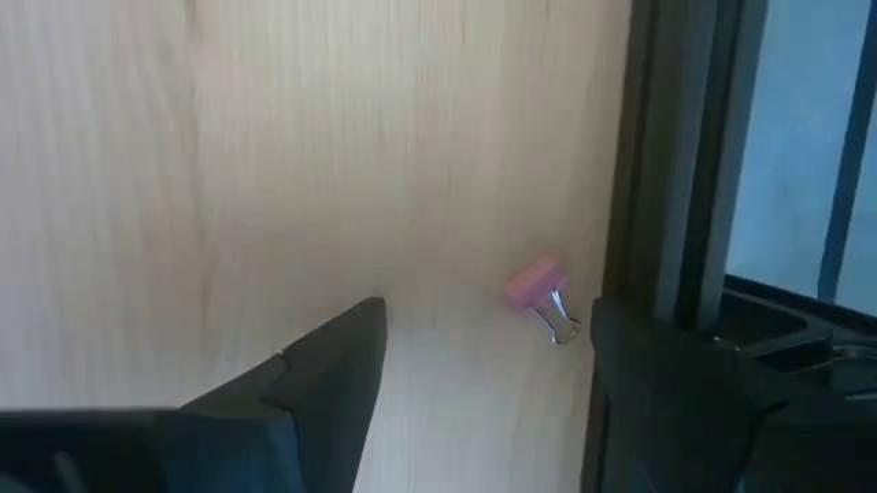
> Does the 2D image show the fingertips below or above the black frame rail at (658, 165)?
In the 2D image, the fingertips are below the black frame rail at (658, 165).
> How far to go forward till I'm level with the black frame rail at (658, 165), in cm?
It's 0.8 cm.
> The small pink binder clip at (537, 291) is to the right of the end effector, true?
Yes
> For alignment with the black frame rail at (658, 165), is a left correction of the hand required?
No
